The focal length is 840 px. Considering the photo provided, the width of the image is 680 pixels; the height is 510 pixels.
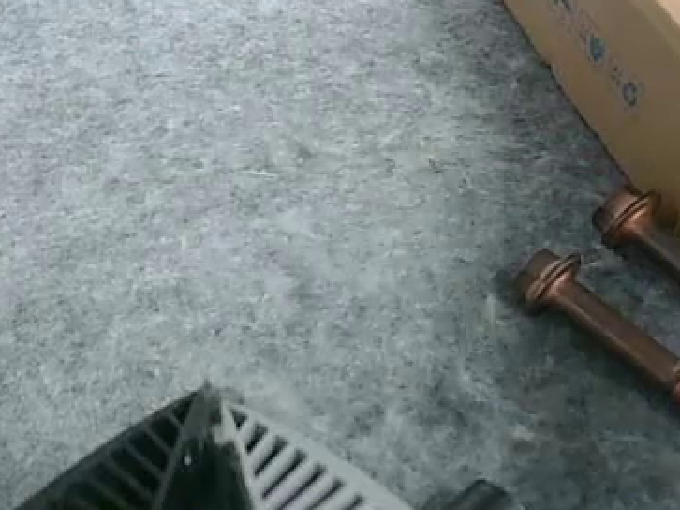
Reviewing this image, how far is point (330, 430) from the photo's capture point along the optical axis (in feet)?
0.713

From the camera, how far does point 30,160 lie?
0.292 meters

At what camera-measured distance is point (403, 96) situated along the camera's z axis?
311mm

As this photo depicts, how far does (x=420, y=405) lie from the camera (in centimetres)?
22.3

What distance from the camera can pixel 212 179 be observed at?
28.3cm

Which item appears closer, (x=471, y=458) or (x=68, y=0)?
(x=471, y=458)

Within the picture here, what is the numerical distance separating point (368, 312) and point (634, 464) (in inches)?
3.09

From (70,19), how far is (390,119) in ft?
0.488

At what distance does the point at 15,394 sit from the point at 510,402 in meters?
0.133

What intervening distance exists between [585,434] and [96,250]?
0.499 feet

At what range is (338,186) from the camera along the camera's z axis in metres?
0.279

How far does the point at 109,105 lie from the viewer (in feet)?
1.021

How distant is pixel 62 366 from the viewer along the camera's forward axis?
0.231 metres

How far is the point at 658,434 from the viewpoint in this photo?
21.7 cm

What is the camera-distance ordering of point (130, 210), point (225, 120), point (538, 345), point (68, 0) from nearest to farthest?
point (538, 345), point (130, 210), point (225, 120), point (68, 0)

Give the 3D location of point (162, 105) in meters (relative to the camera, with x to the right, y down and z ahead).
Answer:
(-0.066, -0.055, 0.310)

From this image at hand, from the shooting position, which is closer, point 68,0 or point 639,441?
point 639,441

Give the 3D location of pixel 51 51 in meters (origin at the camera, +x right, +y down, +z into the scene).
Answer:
(-0.117, -0.082, 0.336)

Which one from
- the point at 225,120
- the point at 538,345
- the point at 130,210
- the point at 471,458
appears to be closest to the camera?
the point at 471,458

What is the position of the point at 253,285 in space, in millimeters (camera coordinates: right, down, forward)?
(-26, 9, 250)

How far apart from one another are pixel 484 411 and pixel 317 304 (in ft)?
0.184

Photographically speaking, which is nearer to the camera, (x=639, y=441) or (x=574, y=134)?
(x=639, y=441)

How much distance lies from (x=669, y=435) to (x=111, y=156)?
0.195 metres
